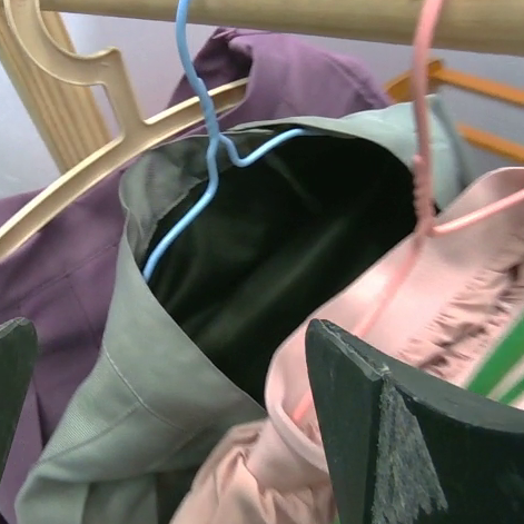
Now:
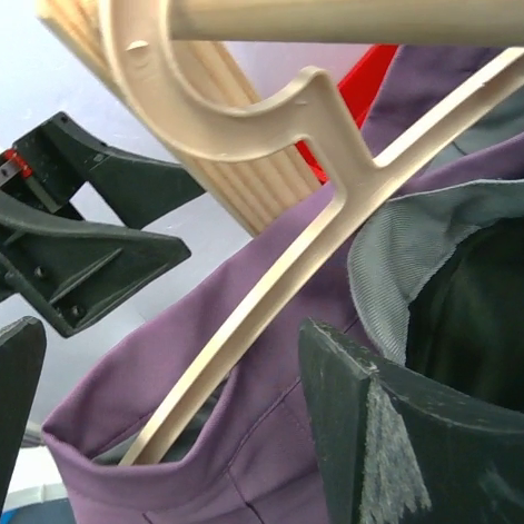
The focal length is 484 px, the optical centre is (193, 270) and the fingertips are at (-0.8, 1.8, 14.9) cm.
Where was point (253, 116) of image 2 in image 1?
[76, 58]
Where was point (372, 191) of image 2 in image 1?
[141, 139]
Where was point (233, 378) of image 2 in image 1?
[33, 239]
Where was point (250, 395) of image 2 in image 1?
[45, 262]
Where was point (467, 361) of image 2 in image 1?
[183, 260]
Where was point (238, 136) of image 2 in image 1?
[66, 67]
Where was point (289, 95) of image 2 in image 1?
[99, 55]
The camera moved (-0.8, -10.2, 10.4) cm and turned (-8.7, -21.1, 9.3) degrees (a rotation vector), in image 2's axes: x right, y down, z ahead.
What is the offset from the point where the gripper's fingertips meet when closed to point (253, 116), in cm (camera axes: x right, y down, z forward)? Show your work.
Same point in image 1: (76, 58)
Lens distortion: small
Without the rotation = (76, 58) rotated by (8.7, 21.1, -9.3) degrees = (214, -19)
Disparity in y = -19 - 116 = -135 px
Pixels from centre = -19 - 270 = -289 px
Depth = (focal length * move down - pixels from centre * move ahead) / disparity = (484 * (-10.2) - (-289) * 10.4) / (-135) = (-4936.8 - (-3005.6)) / (-135) = -1931.2 / (-135) = 14.3 cm
Right of the camera = (x - centre x) * depth / focal length = (253 - 193) * 14.3 / 484 = 1.8 cm
Down from the camera = (y - centre y) * depth / focal length = (116 - 270) * 14.3 / 484 = -4.6 cm
From the fingertips = (right, down, depth) - fingertips = (1.8, -4.6, 14.3) - (-0.8, 1.8, 14.9) = (2.6, -6.4, -0.6) cm
Would closing now pinch that exact spot? no
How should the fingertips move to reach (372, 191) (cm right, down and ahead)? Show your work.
Same point in image 1: (141, 139)
Lens distortion: small
Without the rotation = (141, 139) rotated by (8.7, 21.1, -9.3) degrees = (295, 48)
Disparity in y = 48 - 191 = -143 px
Pixels from centre = 48 - 270 = -222 px
Depth = (focal length * move down - pixels from centre * move ahead) / disparity = (484 * (-10.2) - (-222) * 10.4) / (-143) = (-4936.8 - (-2308.8)) / (-143) = -2628 / (-143) = 18.4 cm
Right of the camera = (x - centre x) * depth / focal length = (372 - 193) * 18.4 / 484 = 6.8 cm
Down from the camera = (y - centre y) * depth / focal length = (191 - 270) * 18.4 / 484 = -3.0 cm
From the fingertips = (right, down, depth) - fingertips = (6.8, -3.0, 18.4) - (-0.8, 1.8, 14.9) = (7.6, -4.8, 3.5) cm
Would closing now pinch that exact spot? no
